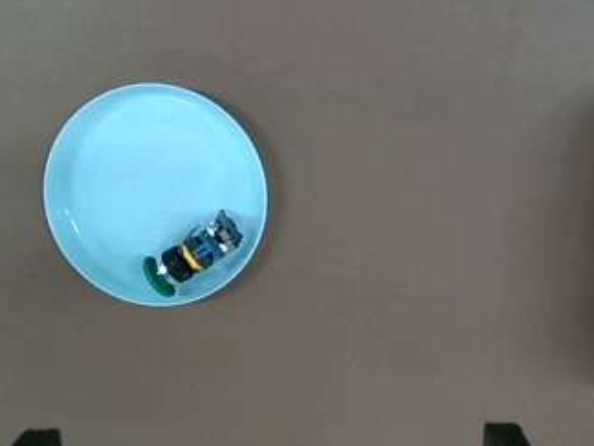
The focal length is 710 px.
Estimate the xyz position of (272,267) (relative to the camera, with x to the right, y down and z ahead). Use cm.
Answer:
(-2.1, 3.7, 61.6)

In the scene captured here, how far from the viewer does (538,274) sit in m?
0.597

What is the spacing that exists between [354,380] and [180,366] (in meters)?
0.154

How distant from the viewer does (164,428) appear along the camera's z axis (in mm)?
658

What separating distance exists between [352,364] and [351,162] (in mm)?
178

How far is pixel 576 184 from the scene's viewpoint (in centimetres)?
57.8

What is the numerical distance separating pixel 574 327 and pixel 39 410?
0.481 meters

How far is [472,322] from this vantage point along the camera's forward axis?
0.611 metres

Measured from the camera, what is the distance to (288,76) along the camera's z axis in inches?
22.78

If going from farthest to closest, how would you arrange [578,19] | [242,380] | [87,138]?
[242,380] → [87,138] → [578,19]

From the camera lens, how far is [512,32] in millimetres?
555

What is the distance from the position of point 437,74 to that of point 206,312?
284 millimetres

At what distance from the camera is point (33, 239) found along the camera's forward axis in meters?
0.629

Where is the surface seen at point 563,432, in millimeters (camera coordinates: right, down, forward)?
(234, 183, 626)

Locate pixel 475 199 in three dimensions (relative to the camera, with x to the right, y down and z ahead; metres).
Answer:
(0.149, -0.020, 0.588)

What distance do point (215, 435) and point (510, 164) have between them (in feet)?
1.160

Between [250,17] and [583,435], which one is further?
[583,435]

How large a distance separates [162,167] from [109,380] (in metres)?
0.201

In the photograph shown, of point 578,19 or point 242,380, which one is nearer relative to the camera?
point 578,19

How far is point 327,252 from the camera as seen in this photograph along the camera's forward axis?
60.9 cm

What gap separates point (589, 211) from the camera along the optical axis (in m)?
0.582

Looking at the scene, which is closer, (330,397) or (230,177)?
(230,177)

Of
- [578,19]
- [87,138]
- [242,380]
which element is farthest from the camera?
[242,380]
